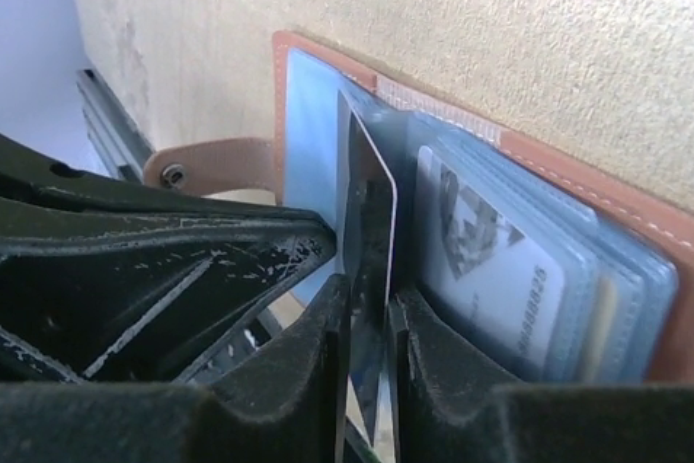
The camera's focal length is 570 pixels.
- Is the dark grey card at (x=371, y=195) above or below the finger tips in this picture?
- above
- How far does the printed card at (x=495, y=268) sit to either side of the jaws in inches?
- right by 0.9 in
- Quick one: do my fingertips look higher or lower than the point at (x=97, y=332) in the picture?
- higher
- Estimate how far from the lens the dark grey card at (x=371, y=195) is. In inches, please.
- 5.4 in
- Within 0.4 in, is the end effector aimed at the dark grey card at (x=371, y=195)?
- nope
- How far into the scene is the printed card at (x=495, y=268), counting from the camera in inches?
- 4.1 in
